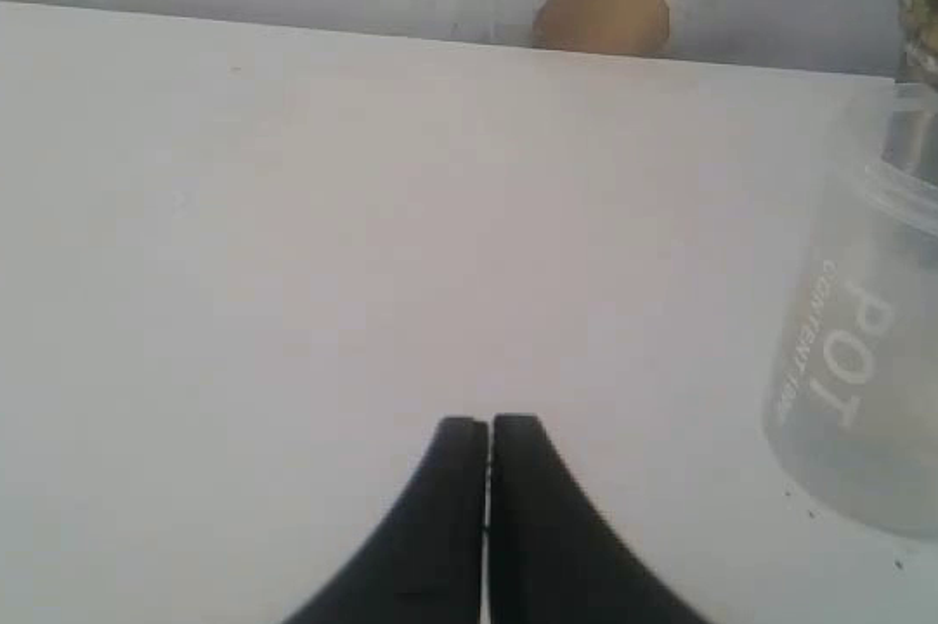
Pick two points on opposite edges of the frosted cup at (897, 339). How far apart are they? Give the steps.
Physical span ≈ 16.2 cm
Edge pixels: (897, 87), (897, 531)
Span in pixels = 531 - 87 = 444 px
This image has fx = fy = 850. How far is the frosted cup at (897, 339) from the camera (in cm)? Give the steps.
Depth = focal length * physical span / span in pixels = 850 * 16.2 / 444 = 31.0 cm
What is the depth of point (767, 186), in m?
0.528
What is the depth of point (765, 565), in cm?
29.4
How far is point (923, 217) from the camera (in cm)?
25.0
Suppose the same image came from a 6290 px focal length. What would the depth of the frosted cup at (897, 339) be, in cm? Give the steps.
Depth = focal length * physical span / span in pixels = 6290 * 16.2 / 444 = 229.5 cm
